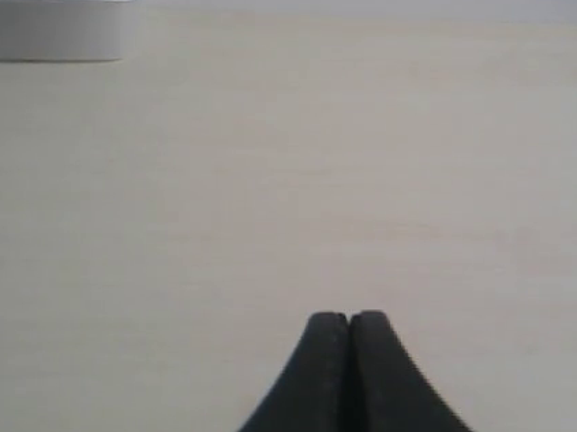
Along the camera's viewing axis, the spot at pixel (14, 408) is thirteen inches out.
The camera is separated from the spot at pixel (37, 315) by fourteen inches.
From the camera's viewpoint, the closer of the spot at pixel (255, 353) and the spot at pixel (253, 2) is the spot at pixel (255, 353).
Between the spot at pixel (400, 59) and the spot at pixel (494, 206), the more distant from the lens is the spot at pixel (400, 59).
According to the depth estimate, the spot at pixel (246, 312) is fifteen inches from the camera.
